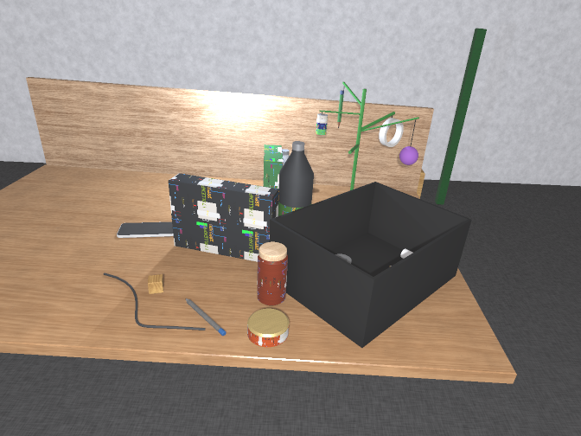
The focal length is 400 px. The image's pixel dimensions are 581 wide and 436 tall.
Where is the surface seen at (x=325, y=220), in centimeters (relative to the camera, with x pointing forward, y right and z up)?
(106.7, 9.3, -0.6)

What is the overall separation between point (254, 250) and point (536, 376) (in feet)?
5.73

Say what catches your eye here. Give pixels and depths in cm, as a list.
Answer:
- can (268,328): 80.7 cm
- jar (271,273): 87.4 cm
- phone (145,229): 118.4 cm

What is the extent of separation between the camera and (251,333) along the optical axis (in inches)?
31.69

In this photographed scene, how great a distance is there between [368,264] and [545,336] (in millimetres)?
1758

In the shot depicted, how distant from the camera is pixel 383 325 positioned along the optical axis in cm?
84.7

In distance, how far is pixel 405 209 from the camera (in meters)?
1.12

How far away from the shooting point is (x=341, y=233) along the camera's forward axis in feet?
3.74

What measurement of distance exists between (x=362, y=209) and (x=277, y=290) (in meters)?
0.41

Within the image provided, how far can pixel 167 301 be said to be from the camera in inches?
36.25

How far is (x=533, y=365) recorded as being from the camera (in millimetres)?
2022

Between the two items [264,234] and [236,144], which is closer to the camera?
[264,234]

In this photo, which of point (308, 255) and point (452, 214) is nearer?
point (308, 255)

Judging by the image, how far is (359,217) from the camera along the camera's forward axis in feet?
3.86

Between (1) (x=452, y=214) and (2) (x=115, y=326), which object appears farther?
(1) (x=452, y=214)

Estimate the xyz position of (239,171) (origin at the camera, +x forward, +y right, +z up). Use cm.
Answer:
(160.1, -20.1, 18.2)

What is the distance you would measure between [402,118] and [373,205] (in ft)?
1.49

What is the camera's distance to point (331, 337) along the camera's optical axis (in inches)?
33.01
